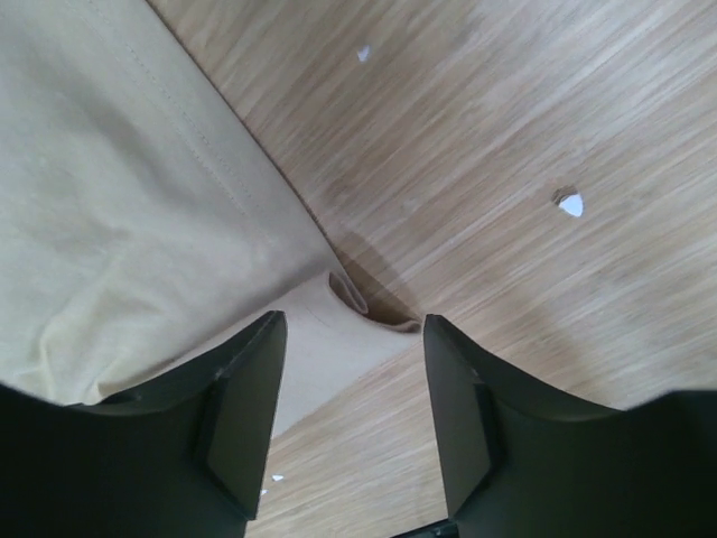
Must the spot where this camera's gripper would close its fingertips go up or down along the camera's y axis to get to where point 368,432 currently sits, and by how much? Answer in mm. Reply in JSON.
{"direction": "down", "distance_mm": 75}

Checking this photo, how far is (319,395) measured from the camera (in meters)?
0.237

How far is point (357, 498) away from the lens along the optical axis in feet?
0.954

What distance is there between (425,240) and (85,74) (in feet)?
0.458

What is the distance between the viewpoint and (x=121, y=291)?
8.35 inches

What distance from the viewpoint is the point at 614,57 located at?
0.437 feet

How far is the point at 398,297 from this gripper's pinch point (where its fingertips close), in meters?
0.049

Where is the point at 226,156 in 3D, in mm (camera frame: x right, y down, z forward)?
(-51, -43, 167)

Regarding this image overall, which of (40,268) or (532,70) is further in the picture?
(40,268)

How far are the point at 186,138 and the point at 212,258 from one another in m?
0.053

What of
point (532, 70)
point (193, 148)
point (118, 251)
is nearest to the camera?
point (532, 70)

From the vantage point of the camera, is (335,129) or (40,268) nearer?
(335,129)

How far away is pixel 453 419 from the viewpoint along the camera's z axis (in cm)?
10.0

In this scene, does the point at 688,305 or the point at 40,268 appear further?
the point at 40,268

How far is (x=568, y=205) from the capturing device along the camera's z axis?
16.1 centimetres

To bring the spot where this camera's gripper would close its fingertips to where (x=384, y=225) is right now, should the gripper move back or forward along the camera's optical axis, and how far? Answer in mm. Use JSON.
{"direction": "forward", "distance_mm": 26}

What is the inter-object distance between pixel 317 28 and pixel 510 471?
13.5 cm

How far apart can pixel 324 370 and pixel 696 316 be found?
16.8 centimetres

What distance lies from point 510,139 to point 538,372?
0.116 metres

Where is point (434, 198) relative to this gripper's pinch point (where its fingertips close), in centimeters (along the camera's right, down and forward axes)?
(3.1, -4.4, 1.7)

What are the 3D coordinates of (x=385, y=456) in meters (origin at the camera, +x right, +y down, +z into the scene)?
(0.015, 0.112, 0.261)

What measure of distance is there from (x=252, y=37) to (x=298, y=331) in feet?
0.415

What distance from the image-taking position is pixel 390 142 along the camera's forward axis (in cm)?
15.7

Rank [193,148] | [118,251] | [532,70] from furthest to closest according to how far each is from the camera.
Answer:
1. [118,251]
2. [193,148]
3. [532,70]

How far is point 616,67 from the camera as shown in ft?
0.441

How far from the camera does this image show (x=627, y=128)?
14.4cm

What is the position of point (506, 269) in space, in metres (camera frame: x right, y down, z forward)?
(0.060, 0.000, 0.179)
